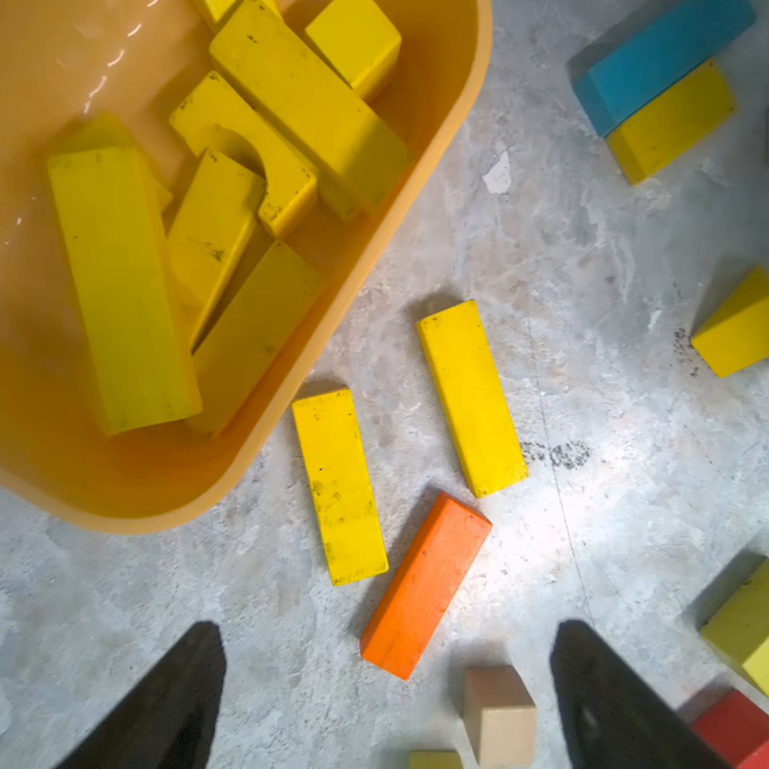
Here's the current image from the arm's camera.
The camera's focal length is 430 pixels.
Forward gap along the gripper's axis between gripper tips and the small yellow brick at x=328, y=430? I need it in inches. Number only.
4.6

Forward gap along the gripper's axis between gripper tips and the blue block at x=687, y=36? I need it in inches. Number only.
8.0

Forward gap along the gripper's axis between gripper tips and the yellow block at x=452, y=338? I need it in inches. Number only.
5.4

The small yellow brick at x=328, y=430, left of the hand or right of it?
left

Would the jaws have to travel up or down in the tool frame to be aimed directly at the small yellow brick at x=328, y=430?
down

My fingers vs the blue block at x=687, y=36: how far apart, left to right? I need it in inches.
right: 5.9

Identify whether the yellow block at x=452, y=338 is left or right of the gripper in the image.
right

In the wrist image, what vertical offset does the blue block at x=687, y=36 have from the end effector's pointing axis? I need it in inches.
up: 5.4

